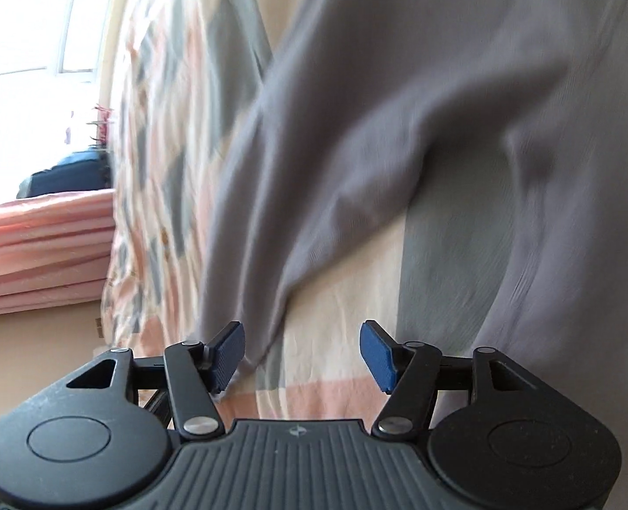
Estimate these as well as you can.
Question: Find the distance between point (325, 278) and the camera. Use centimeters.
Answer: 18.9

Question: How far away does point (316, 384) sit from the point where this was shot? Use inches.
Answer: 8.0

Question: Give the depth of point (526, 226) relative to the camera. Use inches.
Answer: 3.9

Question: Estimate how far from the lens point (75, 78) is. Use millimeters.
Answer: 1585

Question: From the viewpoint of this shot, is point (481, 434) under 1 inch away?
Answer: nope

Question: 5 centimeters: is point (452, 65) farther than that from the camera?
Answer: yep

